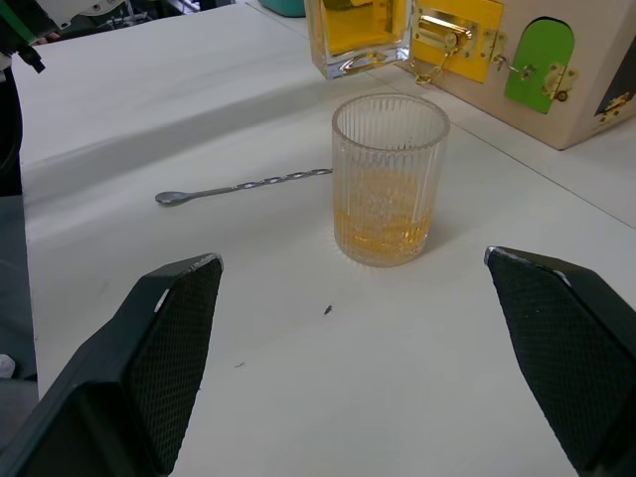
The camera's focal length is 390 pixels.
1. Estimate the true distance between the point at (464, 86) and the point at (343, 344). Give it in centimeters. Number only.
32.5
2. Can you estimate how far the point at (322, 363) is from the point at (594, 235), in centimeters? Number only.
22.0
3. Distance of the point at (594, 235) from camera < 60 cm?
Yes
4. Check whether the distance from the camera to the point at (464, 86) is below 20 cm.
No
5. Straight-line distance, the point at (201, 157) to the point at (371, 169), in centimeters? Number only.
20.6
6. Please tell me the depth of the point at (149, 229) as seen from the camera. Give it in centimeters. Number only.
29.9
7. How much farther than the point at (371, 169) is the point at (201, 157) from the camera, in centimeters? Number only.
14.6
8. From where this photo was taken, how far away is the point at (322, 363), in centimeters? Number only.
21.8
